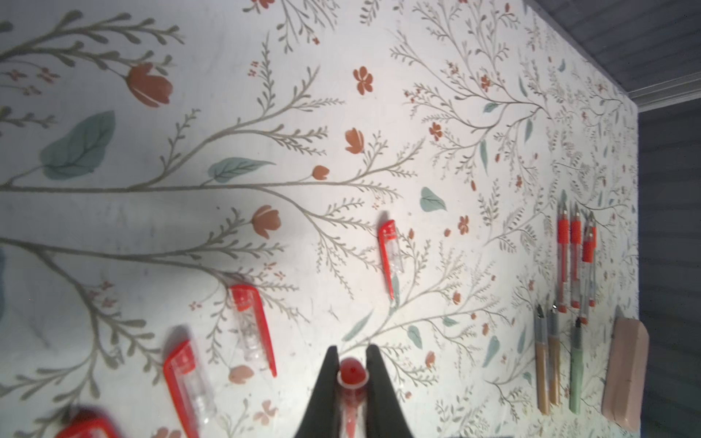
In the actual world, the uncapped red pens at (574,258) is how far from the red cap at (353,373) (inches)?
=> 16.1 inches.
Now determine: the uncapped red pens at (574,258) or the red cap at (353,373), which is farther from the camera?
=> The uncapped red pens.
When you look at this picture and think about how far things are from the camera, which would you say is nearer, point (226,110) or point (352,385)?
=> Point (352,385).
Figure out whether point (244,277) or point (433,244) is nearer the camera.
=> Point (244,277).
Estimate the real-world distance between point (352,385) and point (305,418). Use inches.
=> 0.7 inches.
